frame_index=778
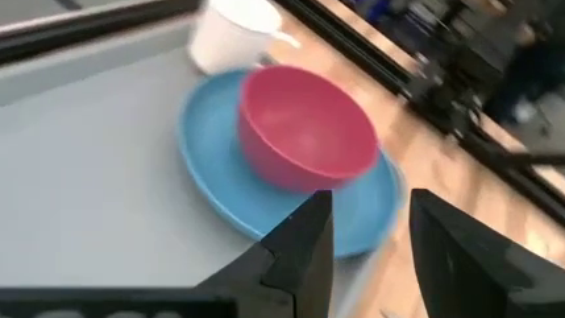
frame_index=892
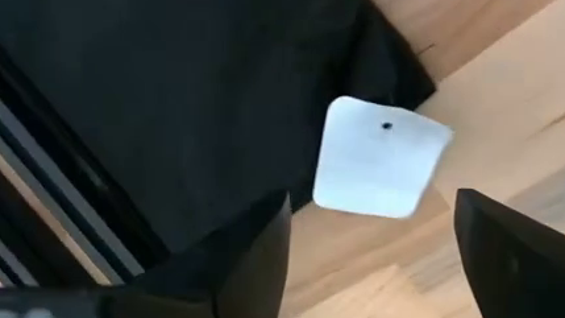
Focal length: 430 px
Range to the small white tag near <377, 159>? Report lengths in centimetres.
13.4 cm

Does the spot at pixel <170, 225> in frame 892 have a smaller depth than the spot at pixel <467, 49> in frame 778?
yep

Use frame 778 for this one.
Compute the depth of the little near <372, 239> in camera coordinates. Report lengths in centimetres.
42.2 cm

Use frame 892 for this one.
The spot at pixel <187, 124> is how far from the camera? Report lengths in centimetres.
15.4 cm

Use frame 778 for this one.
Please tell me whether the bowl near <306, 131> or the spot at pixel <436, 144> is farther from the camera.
the spot at pixel <436, 144>

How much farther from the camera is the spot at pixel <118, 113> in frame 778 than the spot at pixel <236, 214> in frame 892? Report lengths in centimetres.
26.4 cm

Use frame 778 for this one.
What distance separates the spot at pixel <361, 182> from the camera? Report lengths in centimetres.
49.7 cm

